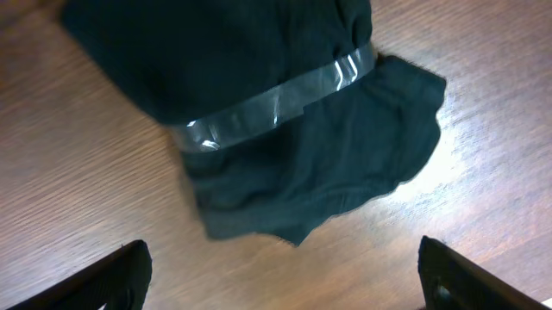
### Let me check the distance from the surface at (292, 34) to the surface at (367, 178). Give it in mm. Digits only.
83

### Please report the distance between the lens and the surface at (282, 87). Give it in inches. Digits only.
4.9

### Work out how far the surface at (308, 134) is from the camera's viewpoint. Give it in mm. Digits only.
135

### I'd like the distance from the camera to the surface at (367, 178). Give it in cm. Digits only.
15.0

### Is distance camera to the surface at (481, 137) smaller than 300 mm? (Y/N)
Y

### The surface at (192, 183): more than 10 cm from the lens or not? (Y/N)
Y

